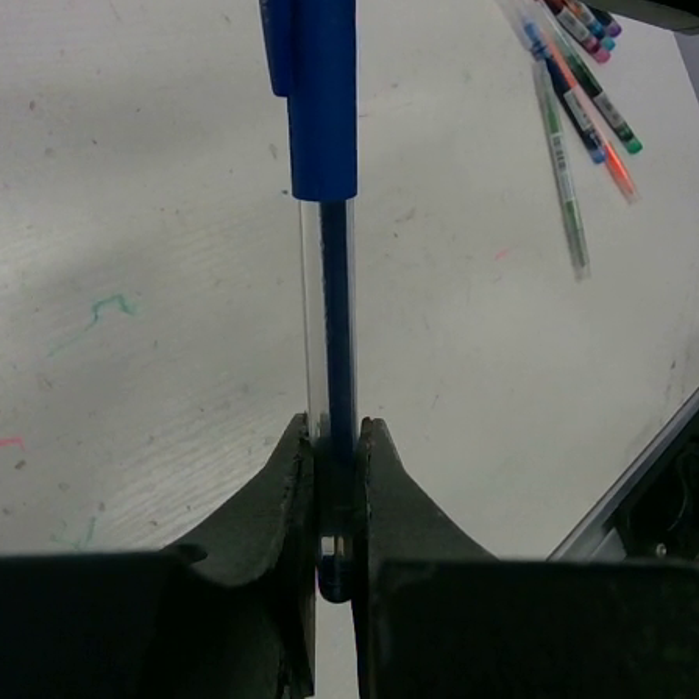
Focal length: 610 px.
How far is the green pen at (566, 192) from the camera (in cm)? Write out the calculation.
Physical span: about 15.6 cm
Opposite edges: (540, 62), (584, 279)
Span in pixels = sqrt((584 - 540)^2 + (279 - 62)^2) = 221 px
Distance from the camera = focal length * physical span / span in pixels = 610 * 15.6 / 221 = 43.1 cm
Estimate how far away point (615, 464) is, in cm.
41.2
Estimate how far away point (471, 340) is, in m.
0.348
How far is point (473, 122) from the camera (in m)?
0.377
